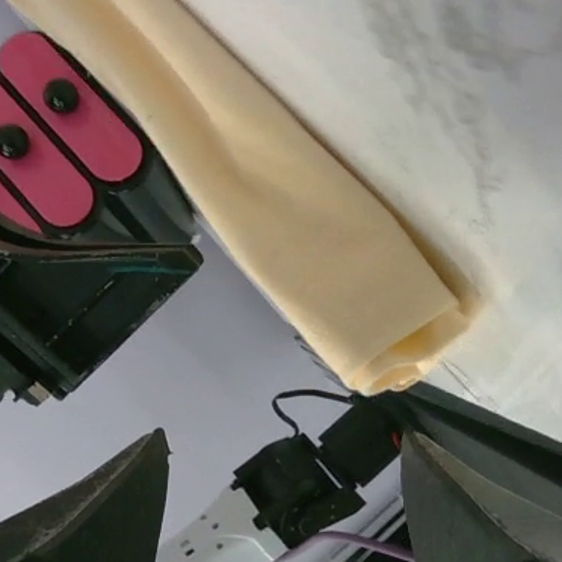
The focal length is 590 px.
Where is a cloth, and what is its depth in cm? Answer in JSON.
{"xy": [310, 234], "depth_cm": 19.4}
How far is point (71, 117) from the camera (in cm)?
52.6
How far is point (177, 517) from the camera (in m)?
0.849
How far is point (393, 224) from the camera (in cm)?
18.5
